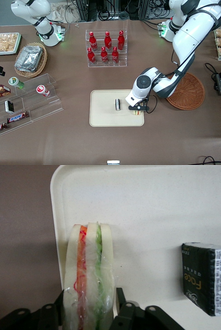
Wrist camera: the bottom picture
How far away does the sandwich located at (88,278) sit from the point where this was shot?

0.116 m

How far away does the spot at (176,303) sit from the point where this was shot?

0.195 m

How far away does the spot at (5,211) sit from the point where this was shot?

0.182 m

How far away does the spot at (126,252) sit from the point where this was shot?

0.186 m

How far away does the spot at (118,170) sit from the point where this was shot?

0.172 m

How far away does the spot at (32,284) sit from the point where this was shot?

0.195 m

